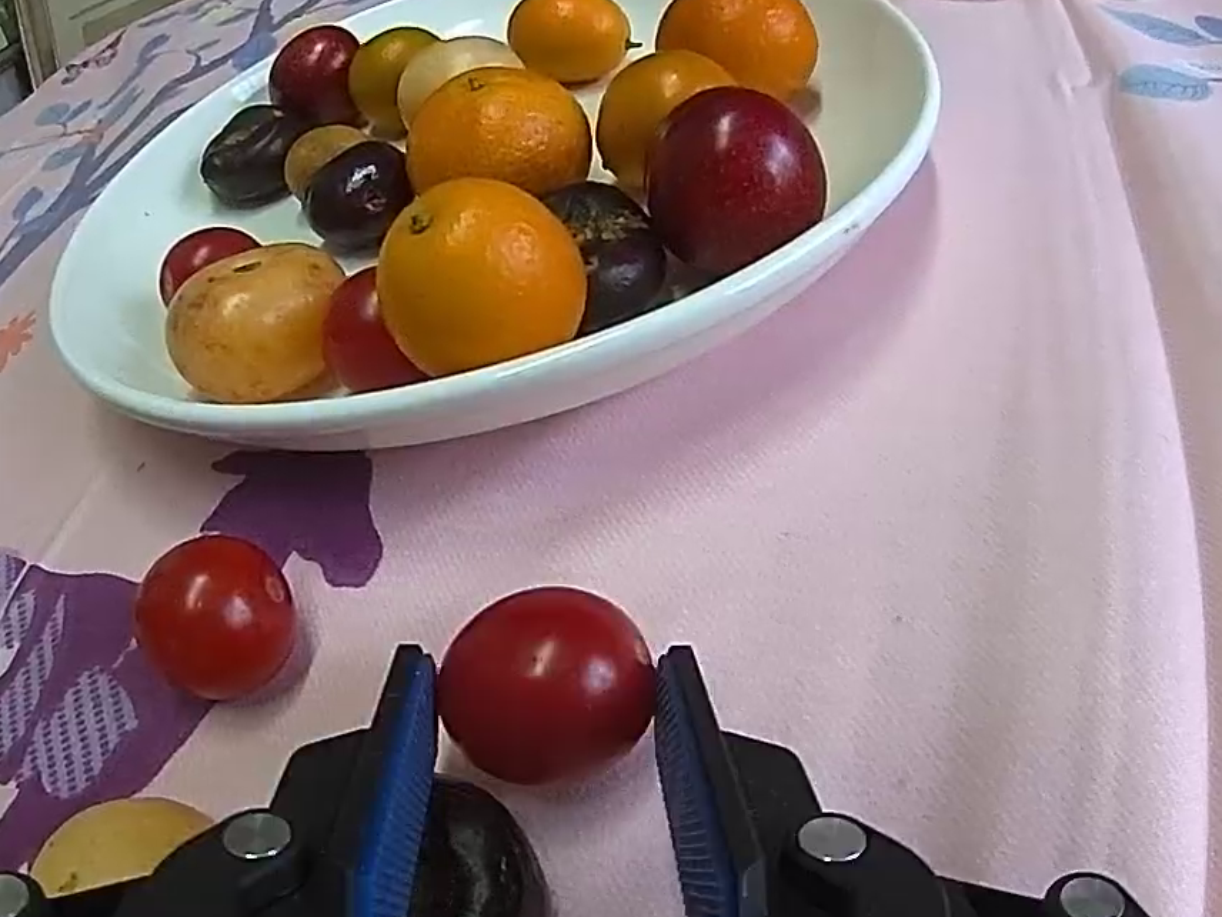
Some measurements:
<question>Scanning the photo bottom row first and moving up, which gets encountered earlier, the yellow fruit at pixel [116, 844] or the red tomato-like fruit at pixel [547, 687]?</question>
<answer>The yellow fruit.</answer>
<question>If the screen darkens row by row starting at the bottom, which of the red tomato-like fruit at pixel [547, 687] or the yellow fruit at pixel [116, 844] goes dark first?</question>
<answer>The yellow fruit.</answer>
<question>If the red tomato-like fruit at pixel [547, 687] got shoved toward the yellow fruit at pixel [116, 844], would it move to the right from the camera's view?</question>
<answer>No.</answer>
<question>Is it accurate to tell a viewer of this photo that the red tomato-like fruit at pixel [547, 687] sits on the right side of the yellow fruit at pixel [116, 844]?</question>
<answer>Yes.</answer>
